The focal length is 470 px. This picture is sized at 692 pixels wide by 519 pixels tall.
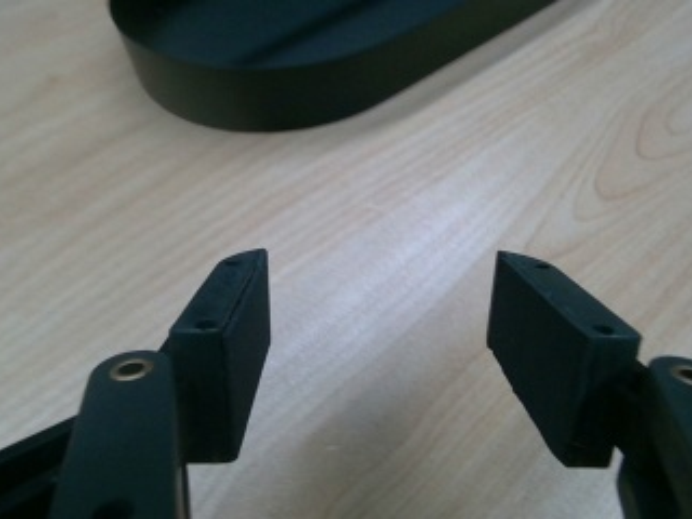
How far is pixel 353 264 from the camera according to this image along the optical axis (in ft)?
0.520

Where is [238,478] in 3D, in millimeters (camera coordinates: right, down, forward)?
(-28, 57, 121)

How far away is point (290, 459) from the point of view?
12.3 cm

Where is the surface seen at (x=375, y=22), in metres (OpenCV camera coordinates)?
(0.015, -0.122, 0.240)

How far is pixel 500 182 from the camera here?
17.8 cm

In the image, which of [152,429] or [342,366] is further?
[342,366]

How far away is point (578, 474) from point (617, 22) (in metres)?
0.225

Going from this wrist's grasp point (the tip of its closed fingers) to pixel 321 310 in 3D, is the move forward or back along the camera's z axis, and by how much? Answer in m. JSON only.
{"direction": "forward", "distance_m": 0.036}

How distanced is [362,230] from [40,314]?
111 millimetres

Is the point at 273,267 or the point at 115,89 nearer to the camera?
the point at 273,267

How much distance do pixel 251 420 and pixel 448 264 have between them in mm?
79

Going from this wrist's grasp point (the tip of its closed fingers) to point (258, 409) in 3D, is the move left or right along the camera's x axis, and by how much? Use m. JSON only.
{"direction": "left", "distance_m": 0.032}

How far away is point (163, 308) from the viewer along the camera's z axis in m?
0.150

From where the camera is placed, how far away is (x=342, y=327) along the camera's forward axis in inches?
5.72

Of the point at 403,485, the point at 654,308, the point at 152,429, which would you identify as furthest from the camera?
the point at 654,308

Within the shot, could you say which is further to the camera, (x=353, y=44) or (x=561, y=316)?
(x=353, y=44)

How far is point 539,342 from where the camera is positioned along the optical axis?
82 mm

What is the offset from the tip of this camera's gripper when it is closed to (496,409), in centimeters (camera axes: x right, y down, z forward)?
(3.4, 3.5, 1.7)

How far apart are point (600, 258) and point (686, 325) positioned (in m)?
0.031

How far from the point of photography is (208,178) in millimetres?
184

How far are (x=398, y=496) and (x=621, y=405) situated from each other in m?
0.066

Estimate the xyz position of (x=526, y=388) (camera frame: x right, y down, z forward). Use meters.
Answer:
(0.033, 0.024, 0.087)

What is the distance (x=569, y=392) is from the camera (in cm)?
7.4

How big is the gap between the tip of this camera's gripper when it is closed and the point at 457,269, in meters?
0.053

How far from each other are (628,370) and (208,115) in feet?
0.587

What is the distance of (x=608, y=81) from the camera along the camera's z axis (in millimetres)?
211

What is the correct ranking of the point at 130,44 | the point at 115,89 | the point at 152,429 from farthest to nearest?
the point at 115,89, the point at 130,44, the point at 152,429
